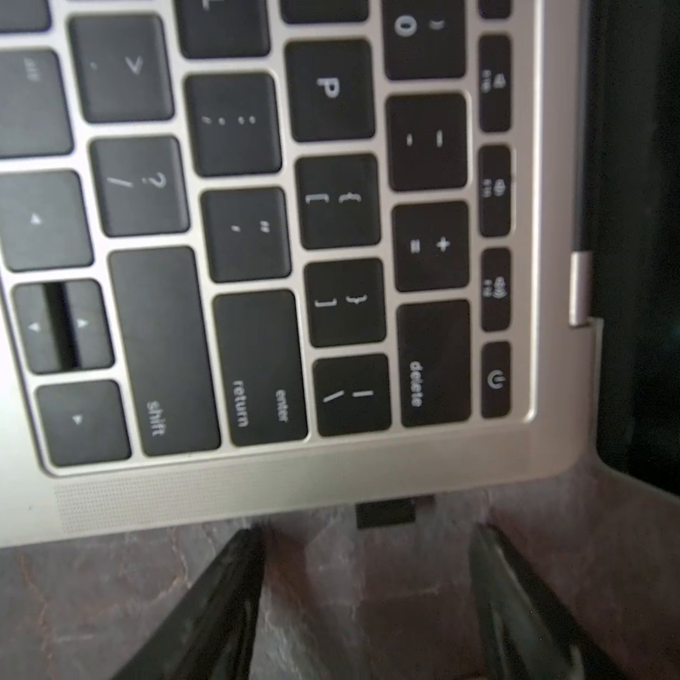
How much should the end effector move right or left, up or down, and forward or back to get to the wireless mouse receiver?
=> 0.00 metres to the right, 0.01 metres up, 0.00 metres forward
